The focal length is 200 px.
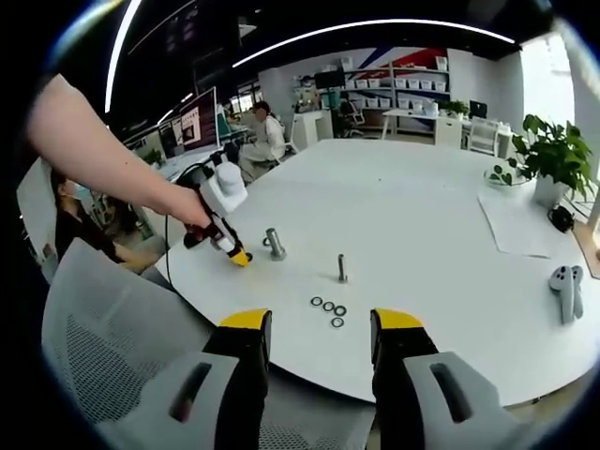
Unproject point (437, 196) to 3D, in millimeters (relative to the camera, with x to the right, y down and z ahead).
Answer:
(371, -80, 489)

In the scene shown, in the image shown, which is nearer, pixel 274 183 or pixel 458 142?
pixel 274 183

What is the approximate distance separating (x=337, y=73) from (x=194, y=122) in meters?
3.99

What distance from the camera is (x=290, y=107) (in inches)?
214.61

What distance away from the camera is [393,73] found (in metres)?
4.00

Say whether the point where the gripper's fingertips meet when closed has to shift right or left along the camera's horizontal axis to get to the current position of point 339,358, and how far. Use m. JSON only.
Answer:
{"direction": "right", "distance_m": 0.028}

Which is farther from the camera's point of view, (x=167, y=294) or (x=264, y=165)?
(x=264, y=165)

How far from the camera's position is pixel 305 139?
143.86 inches

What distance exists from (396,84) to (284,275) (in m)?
6.02

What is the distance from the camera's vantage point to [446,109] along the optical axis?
7.665ft

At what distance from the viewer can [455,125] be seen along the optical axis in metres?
2.05

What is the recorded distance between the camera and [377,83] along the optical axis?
4.42 meters

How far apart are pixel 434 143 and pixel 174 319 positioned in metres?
3.43

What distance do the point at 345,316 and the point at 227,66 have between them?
6.21m

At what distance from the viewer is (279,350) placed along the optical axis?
0.24 m

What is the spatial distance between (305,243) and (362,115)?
550.8 centimetres

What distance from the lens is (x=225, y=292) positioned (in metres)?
0.34

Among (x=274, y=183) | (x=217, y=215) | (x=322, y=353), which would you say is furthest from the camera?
(x=274, y=183)

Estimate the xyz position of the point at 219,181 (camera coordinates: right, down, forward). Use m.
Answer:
(-0.144, -0.067, 0.287)

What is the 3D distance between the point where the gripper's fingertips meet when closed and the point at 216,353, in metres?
0.08

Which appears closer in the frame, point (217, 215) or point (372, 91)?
point (217, 215)

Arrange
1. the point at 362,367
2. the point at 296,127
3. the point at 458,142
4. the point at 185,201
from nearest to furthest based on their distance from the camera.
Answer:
the point at 362,367 → the point at 185,201 → the point at 458,142 → the point at 296,127

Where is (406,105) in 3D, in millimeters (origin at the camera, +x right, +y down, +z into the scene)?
(2652, -3267, 4279)

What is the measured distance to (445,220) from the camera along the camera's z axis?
1.313ft

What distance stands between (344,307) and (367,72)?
636.0 centimetres

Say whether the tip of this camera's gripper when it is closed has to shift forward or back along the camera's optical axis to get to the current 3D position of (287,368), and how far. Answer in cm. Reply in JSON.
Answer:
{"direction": "forward", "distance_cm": 8.8}

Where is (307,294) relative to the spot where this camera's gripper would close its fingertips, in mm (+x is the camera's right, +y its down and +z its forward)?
(-15, 64, 189)
